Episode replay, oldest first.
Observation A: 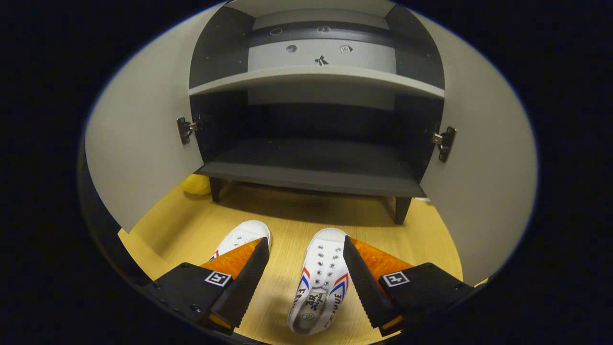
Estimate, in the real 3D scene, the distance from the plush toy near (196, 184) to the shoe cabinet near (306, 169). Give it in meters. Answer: approx. 0.303 meters
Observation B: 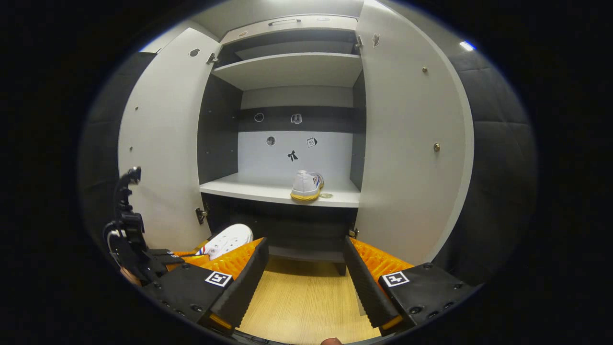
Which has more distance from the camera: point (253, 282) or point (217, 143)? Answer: point (217, 143)
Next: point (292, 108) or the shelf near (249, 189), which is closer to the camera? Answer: the shelf near (249, 189)
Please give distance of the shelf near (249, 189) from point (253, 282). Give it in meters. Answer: approx. 0.364 meters
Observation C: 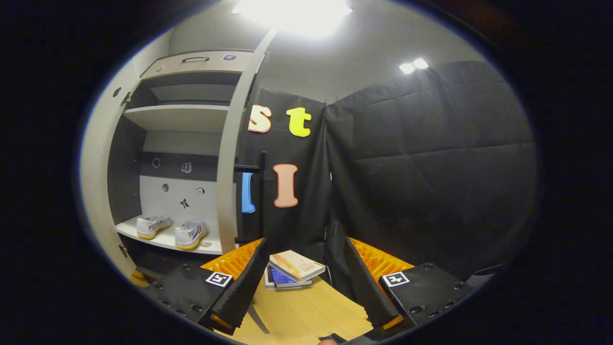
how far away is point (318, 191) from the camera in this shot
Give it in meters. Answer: approx. 1.069 meters
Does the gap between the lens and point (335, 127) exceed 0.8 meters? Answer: yep
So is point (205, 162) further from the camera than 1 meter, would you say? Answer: nope
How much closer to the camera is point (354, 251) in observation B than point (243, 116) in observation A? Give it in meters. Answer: 0.318 meters
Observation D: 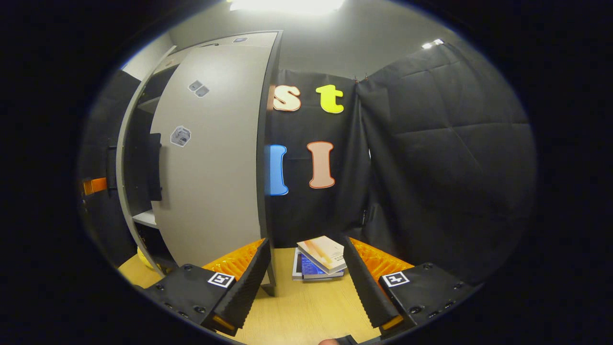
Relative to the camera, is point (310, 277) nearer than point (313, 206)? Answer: yep
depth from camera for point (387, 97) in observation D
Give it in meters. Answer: approx. 0.706 meters
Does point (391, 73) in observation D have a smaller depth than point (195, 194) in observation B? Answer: nope
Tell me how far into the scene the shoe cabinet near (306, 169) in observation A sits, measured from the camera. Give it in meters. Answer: approx. 0.279 meters
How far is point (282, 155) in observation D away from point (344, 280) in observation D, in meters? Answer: approx. 0.768 meters
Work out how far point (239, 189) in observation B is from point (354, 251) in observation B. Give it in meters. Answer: approx. 0.383 meters
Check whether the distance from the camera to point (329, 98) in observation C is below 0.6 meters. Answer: nope
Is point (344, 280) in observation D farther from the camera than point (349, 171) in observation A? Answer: yep
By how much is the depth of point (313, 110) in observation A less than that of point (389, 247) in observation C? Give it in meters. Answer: 0.143 meters
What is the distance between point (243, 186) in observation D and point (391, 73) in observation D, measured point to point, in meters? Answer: approx. 1.044 meters
